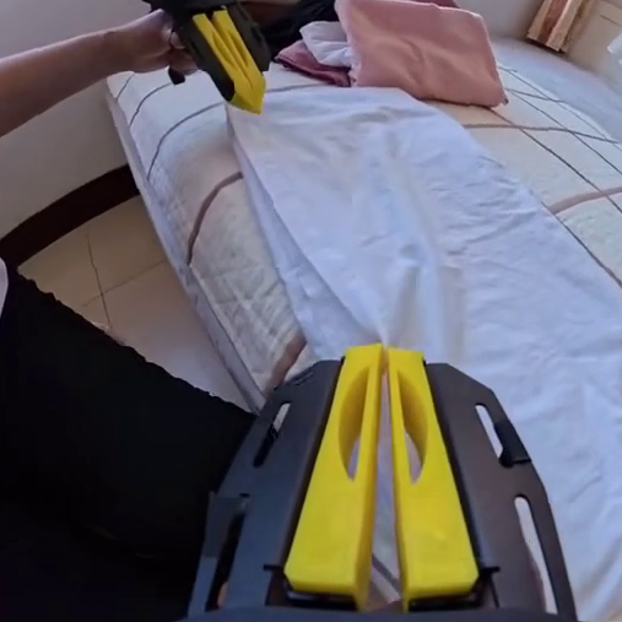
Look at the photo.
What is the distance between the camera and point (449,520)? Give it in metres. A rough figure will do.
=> 0.06 metres
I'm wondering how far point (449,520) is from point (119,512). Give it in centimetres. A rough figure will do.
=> 27 centimetres
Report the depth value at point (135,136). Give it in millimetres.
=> 500 millimetres
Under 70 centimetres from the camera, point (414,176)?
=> Yep
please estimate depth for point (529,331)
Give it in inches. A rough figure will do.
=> 8 inches
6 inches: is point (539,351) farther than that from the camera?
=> Yep
